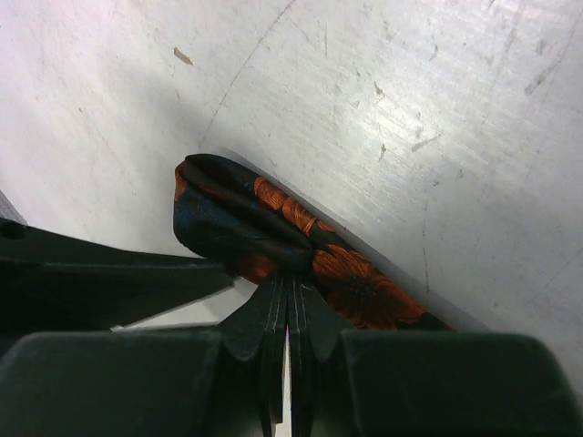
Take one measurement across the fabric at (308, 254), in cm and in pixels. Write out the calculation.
Physical size: about 11.1 cm
Edge pixels: (175, 188), (439, 319)
Apparent size = sqrt((439 - 175)^2 + (319 - 188)^2) = 295 px
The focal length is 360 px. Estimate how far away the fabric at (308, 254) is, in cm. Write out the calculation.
Depth = focal length * physical size / apparent size = 360 * 11.1 / 295 = 13.5 cm
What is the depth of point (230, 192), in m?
0.146
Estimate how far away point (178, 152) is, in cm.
17.9
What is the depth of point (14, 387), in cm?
2.9
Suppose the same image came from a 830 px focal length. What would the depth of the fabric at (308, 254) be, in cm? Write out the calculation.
Depth = focal length * physical size / apparent size = 830 * 11.1 / 295 = 31.2 cm
